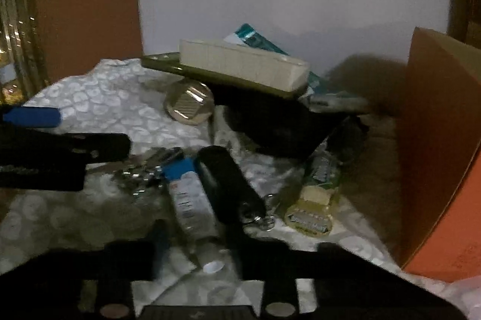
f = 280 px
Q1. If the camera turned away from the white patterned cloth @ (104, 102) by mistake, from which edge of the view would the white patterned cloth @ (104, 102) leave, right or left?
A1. left

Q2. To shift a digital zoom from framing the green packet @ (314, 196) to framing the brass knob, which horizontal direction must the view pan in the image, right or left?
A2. left

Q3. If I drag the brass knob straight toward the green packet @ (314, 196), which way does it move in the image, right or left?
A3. right

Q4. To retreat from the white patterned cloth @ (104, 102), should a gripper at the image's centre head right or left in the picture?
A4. right

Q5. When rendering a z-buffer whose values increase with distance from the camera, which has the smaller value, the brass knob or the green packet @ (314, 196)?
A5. the green packet

